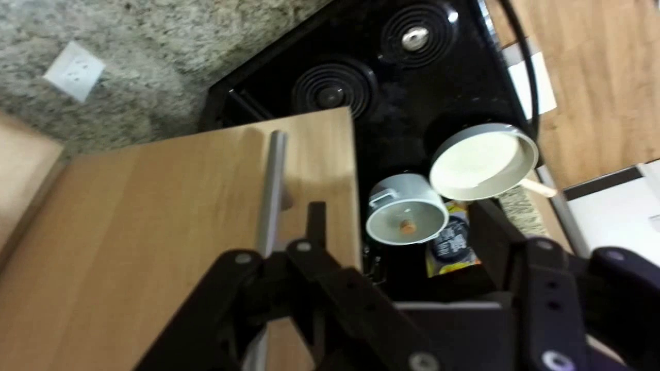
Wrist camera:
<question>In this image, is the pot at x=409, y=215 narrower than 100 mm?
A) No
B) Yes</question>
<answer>A)</answer>
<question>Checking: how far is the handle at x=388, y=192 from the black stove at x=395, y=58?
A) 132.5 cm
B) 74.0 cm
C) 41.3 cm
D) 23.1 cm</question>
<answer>C)</answer>
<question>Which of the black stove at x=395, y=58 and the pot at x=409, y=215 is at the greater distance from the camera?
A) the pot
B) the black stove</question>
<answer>A)</answer>
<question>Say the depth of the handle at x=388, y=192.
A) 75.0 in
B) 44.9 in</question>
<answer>B)</answer>
